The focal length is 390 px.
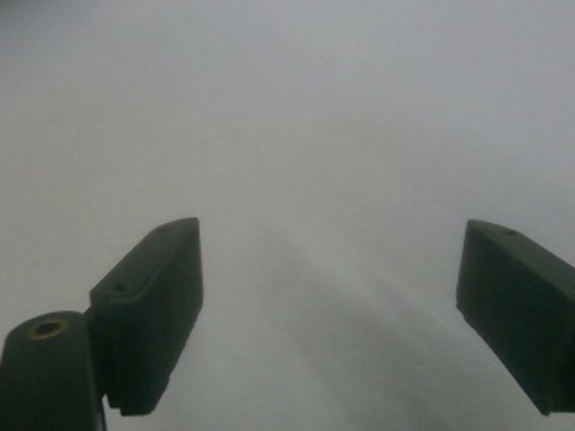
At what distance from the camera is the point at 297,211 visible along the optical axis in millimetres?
156

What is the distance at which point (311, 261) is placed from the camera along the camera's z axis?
14.4 cm

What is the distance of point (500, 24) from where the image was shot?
0.20m

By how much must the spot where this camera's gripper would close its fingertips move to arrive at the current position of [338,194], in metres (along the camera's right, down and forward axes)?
(0.010, -0.015, 0.045)

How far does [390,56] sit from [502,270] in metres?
0.15

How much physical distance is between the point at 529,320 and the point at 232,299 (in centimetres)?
9.4

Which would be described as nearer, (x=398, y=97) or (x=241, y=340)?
(x=241, y=340)

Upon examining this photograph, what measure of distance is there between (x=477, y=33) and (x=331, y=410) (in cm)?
19.2

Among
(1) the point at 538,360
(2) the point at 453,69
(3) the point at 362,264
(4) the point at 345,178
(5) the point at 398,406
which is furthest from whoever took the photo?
(2) the point at 453,69

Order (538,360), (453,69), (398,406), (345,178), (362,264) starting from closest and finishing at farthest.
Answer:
1. (538,360)
2. (398,406)
3. (362,264)
4. (345,178)
5. (453,69)

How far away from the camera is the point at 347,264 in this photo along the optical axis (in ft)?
0.46

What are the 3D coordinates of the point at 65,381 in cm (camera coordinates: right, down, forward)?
(-3.0, 2.3, 5.3)

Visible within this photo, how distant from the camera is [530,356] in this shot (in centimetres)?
7.3

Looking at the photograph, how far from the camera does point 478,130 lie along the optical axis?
0.544 ft

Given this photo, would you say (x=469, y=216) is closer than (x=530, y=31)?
Yes

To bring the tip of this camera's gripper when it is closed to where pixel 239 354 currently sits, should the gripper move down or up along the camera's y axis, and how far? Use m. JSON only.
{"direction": "down", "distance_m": 0.040}

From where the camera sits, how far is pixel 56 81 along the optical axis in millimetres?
223

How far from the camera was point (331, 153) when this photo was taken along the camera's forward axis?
0.554 ft

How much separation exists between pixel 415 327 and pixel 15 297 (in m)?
0.15

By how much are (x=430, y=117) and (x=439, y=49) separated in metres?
0.05

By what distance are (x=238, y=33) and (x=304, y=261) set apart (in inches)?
5.86

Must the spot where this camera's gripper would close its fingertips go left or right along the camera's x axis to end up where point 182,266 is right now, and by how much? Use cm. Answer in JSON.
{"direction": "left", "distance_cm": 3.4}

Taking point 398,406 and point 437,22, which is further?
point 437,22

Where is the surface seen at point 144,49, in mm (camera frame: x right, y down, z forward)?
(-83, -97, 227)

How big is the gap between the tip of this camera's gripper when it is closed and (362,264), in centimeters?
3.5

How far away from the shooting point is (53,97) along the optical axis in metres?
0.21

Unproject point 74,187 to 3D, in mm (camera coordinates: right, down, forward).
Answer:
(-97, -13, 178)
